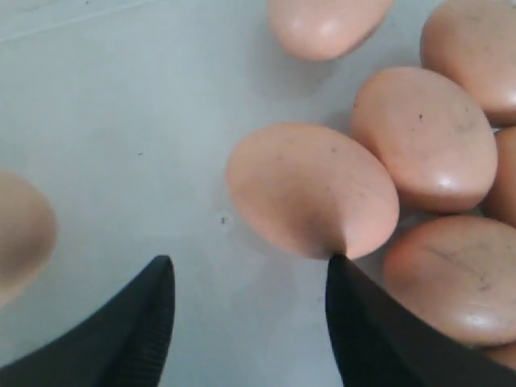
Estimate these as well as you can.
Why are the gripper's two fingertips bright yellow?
They aren't yellow; the fingertips are black.
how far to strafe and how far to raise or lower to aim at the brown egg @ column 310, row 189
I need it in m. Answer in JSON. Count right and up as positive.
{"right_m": 0.016, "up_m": 0.028}
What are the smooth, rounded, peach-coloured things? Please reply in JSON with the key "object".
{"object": "eggs"}
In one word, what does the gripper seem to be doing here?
Grasping
